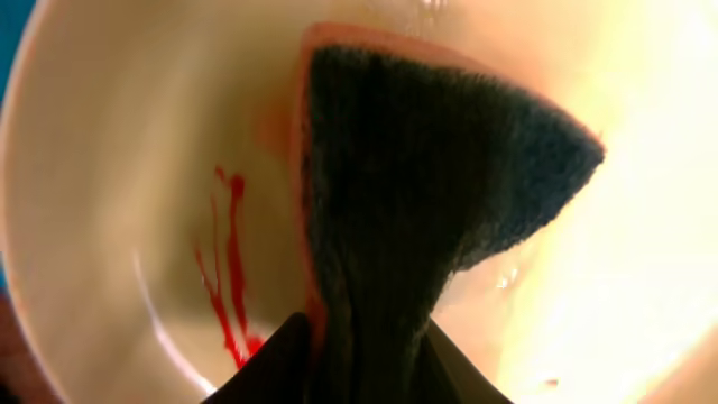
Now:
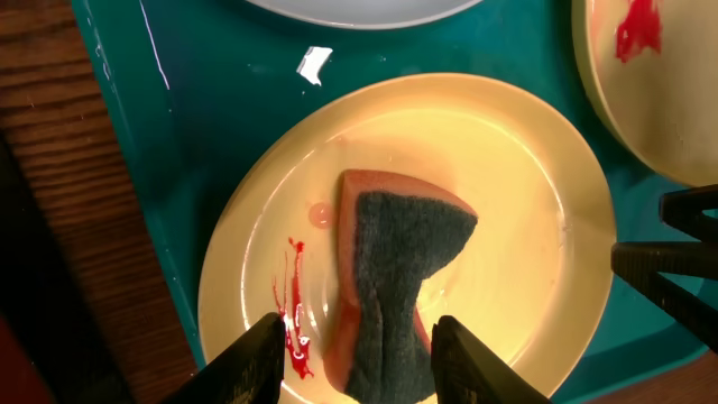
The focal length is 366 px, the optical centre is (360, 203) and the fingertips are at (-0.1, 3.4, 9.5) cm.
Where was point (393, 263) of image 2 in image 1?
[385, 227]
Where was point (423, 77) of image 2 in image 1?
out of view
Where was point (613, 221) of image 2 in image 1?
out of view
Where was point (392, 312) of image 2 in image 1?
[370, 332]
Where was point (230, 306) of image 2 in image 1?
[102, 290]
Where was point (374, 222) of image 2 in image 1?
[344, 124]
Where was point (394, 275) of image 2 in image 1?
[385, 256]
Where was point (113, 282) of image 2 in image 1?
out of view
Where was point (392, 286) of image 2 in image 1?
[381, 279]
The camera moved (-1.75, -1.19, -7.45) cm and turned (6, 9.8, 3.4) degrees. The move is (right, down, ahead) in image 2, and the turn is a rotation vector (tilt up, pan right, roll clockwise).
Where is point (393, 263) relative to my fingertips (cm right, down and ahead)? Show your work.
Same point in image 1: (385, 227)
Lens distortion: small
With the camera's turn undone = (385, 227) rotated by (-6, -9.8, -3.4) degrees = (325, 266)
Parallax in x = 325 - 393 = -68 px
Pixels from centre = 325 - 360 = -35 px
Depth = (focal length × move right - pixels from centre × move ahead) / parallax = (366 × (-1.75) - (-35) × (-7.45)) / (-68) = (-640.5 - 260.75) / (-68) = -901.25 / (-68) = 13.3 cm
Right of the camera = (x - centre x) × depth / focal length = (393 - 360) × 13.3 / 366 = 1.2 cm
Down from the camera = (y - centre y) × depth / focal length = (263 - 203) × 13.3 / 366 = 2.2 cm
Offset = (right, down, depth) - fingertips = (1.2, 2.2, 13.3) - (-0.1, 3.4, 9.5) = (1.3, -1.2, 3.8) cm
Would closing now pinch that exact spot? no
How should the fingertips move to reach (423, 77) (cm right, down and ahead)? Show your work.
Same point in image 1: out of view, so can't triangulate
Estimated depth ≈ 13.6 cm
Right of the camera = (x - centre x) × depth / focal length = (423 - 360) × 13.6 / 366 = 2.3 cm
Down from the camera = (y - centre y) × depth / focal length = (77 - 203) × 13.6 / 366 = -4.7 cm
Offset = (right, down, depth) - fingertips = (2.3, -4.7, 13.6) - (-0.1, 3.4, 9.5) = (2.4, -8.1, 4.1) cm
Would closing now pinch that exact spot? no
